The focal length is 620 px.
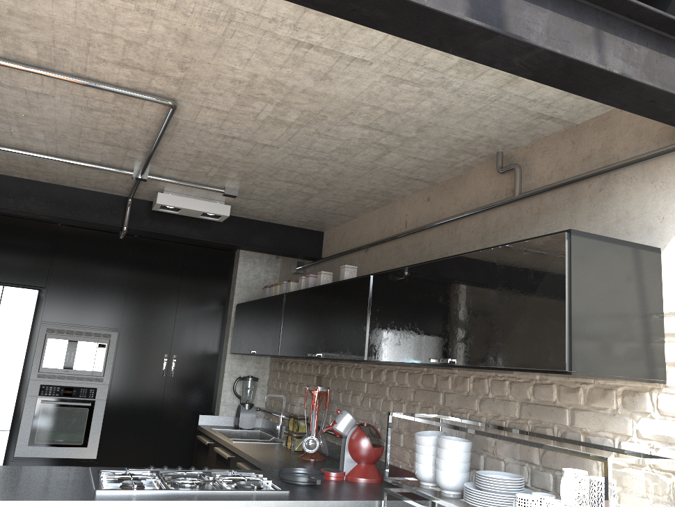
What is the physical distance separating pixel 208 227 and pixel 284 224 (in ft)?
1.86

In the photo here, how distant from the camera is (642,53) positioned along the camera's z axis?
1684 millimetres

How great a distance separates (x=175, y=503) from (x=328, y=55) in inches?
69.8

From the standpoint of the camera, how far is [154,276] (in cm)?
532

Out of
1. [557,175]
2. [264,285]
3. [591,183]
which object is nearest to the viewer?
[591,183]

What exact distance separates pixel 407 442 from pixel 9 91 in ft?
8.11

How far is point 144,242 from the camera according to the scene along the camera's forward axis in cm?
532

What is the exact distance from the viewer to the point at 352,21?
1.40 m

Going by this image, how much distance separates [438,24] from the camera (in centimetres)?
138

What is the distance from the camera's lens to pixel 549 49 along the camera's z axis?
1.45 m

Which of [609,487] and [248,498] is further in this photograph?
[248,498]

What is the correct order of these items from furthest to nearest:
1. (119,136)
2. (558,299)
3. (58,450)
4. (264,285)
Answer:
(264,285) > (58,450) > (119,136) > (558,299)

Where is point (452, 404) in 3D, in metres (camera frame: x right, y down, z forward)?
(0.53, 0.69, 2.89)

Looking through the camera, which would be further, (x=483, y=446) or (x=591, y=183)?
(x=483, y=446)

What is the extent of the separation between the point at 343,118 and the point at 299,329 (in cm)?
166

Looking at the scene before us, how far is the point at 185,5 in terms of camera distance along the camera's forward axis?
1.80 m

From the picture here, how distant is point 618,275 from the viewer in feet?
6.14

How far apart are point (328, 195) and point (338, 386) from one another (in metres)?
1.27

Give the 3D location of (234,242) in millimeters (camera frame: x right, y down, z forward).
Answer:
(-740, -85, 4454)

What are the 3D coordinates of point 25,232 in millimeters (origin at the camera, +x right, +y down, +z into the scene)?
(-2504, -173, 4963)

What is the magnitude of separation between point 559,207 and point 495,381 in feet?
2.56

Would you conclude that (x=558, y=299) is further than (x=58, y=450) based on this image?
No

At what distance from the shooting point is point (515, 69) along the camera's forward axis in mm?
1559
